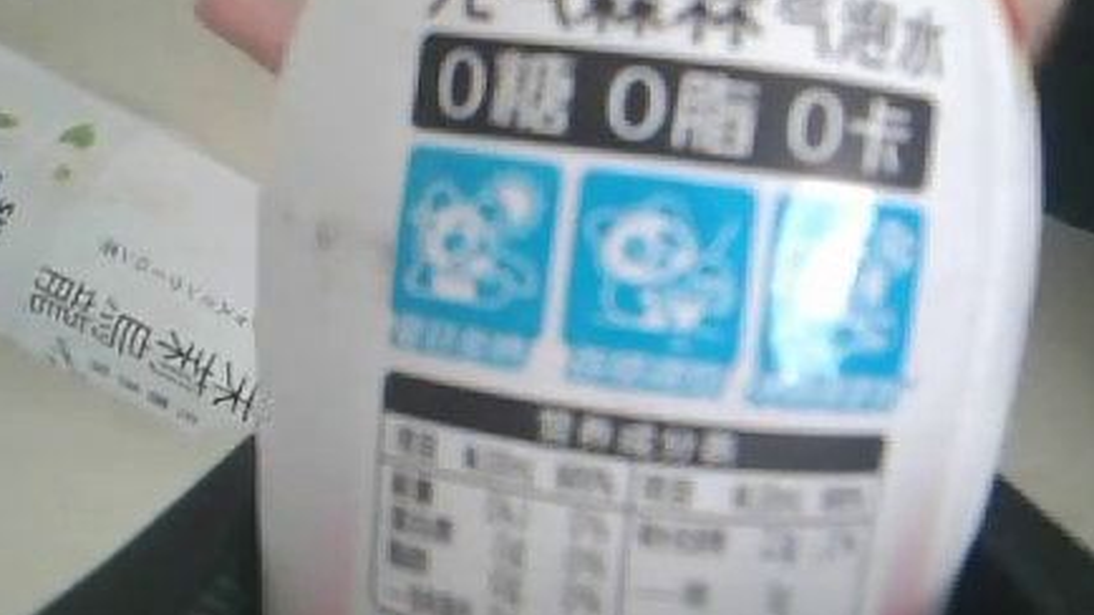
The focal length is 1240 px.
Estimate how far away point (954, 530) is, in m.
0.091
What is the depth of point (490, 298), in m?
0.081
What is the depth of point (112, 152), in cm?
28.5
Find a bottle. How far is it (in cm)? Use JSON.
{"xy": [651, 200], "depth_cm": 8.0}
